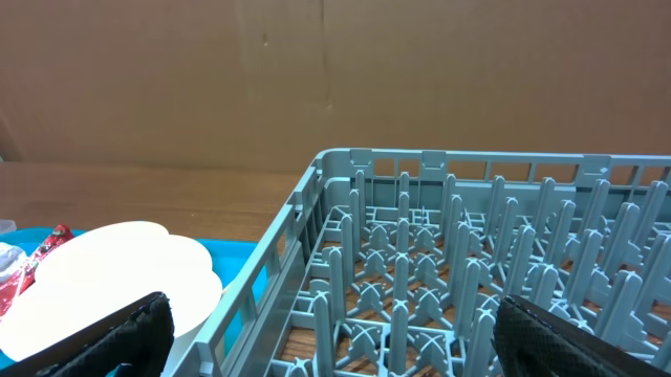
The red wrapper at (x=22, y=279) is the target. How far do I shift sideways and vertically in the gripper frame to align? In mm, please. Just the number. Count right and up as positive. [-331, -167]
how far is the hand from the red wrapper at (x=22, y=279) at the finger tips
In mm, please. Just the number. 426
